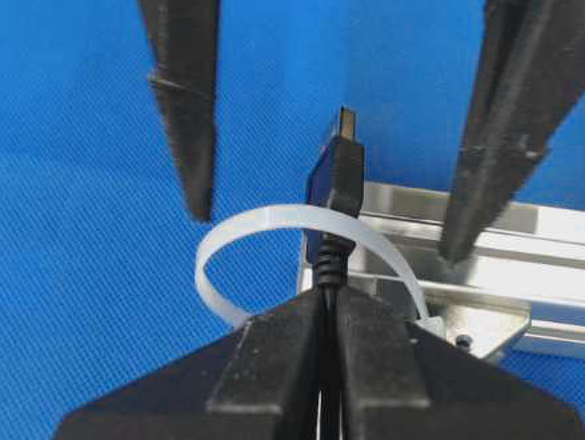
The actual distance between point 109,360 and point 161,83 is close to 4.2in.
The camera sees point 23,364 at a depth of 8.6in.
Of point 161,83 and point 372,262, the more distant from the viewpoint is point 372,262.
In terms of distance to the camera, between point 172,112 and point 60,103 the larger belongs to point 60,103.
